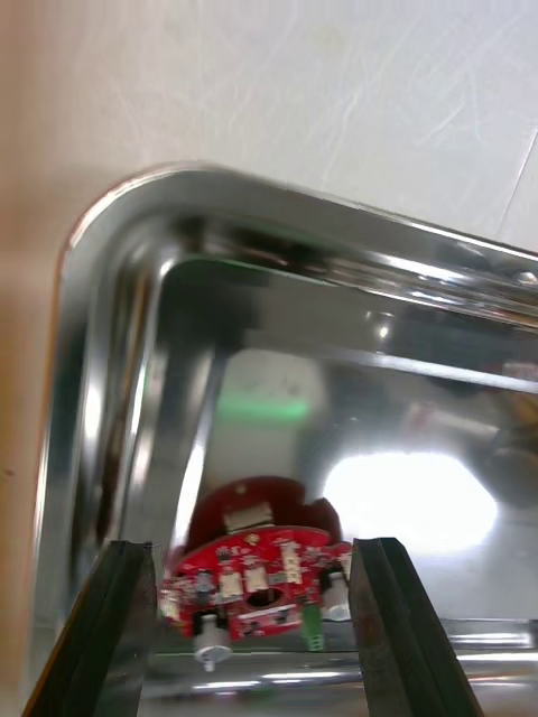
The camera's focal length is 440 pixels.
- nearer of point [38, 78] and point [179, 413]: point [38, 78]
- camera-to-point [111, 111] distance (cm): 13.5
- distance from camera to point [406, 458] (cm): 20.4
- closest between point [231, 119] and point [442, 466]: point [231, 119]
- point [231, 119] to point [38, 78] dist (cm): 5.8
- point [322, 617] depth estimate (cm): 23.2
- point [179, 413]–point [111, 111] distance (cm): 10.8
